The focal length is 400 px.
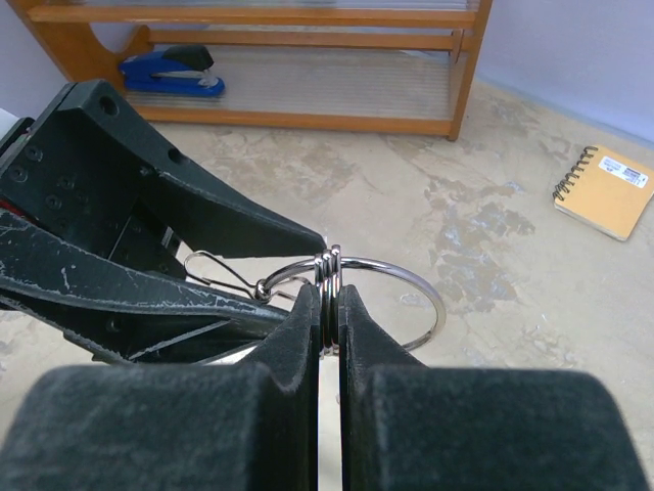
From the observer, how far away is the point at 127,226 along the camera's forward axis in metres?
0.180

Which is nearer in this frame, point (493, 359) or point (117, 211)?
point (117, 211)

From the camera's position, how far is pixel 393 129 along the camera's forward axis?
49.8 centimetres

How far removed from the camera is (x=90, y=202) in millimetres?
163

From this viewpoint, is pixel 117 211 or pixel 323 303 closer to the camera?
pixel 323 303

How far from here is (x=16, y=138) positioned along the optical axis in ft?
0.484

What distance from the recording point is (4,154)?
14.1cm

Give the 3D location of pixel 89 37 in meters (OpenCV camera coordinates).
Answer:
(-0.317, -0.276, 0.513)

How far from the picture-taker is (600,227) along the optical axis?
16.64 inches

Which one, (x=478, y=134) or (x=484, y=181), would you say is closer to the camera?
(x=484, y=181)

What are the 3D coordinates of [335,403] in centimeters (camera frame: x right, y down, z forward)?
(0.2, 13.9, 36.4)

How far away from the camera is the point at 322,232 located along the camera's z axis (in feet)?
1.494

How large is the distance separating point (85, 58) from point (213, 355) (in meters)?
0.524

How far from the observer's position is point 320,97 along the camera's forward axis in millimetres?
558

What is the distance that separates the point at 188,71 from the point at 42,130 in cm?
46.8

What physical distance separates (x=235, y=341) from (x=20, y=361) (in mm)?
369

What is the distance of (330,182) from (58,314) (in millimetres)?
376
